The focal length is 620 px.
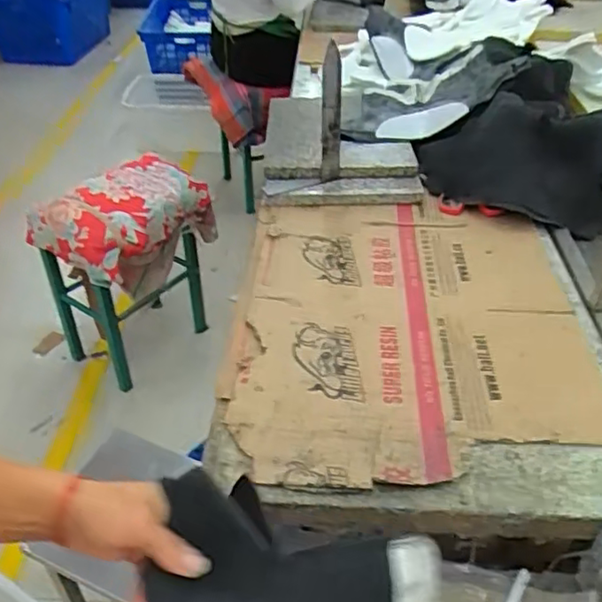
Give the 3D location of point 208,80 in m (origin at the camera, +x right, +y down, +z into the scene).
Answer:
(-0.331, -0.790, 2.203)

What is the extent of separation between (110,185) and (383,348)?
3.389 ft

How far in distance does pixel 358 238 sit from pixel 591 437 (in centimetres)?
48.2

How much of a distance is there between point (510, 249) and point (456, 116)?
0.32m

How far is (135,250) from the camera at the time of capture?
1479 mm

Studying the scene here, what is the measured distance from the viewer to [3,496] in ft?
1.37

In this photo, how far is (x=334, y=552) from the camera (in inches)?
16.40

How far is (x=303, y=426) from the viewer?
725mm

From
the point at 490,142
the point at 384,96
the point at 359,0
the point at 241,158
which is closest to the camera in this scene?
the point at 490,142

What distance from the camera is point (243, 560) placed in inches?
16.36

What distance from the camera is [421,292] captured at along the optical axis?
924 millimetres

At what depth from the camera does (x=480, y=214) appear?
109.3 centimetres

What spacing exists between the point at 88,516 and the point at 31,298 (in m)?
1.91

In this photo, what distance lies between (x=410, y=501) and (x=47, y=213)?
1.20 m

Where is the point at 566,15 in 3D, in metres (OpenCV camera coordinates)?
(0.801, -0.862, 1.859)

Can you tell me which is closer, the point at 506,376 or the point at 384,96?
the point at 506,376

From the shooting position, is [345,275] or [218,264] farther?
[218,264]

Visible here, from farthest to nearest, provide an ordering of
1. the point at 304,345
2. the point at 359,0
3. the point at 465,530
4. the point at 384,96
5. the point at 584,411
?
the point at 359,0, the point at 384,96, the point at 304,345, the point at 584,411, the point at 465,530

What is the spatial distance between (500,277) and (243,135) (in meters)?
1.36

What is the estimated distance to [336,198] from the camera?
1.13m

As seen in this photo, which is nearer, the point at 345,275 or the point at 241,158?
the point at 345,275

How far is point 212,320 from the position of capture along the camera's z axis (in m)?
2.04

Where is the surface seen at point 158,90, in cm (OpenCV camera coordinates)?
(-63.8, -94.5, 276.7)
